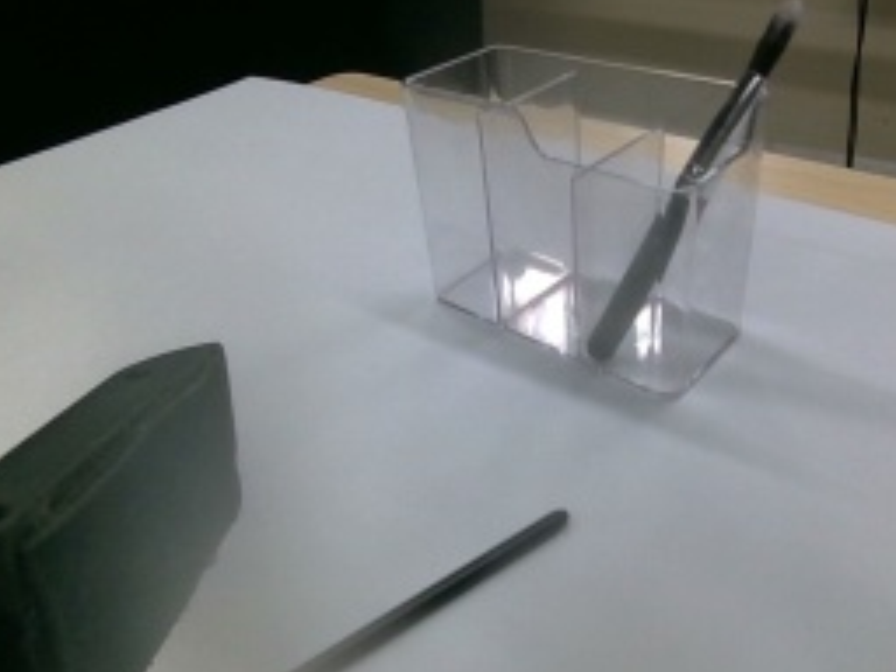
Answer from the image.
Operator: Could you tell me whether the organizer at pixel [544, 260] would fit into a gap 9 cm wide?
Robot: no
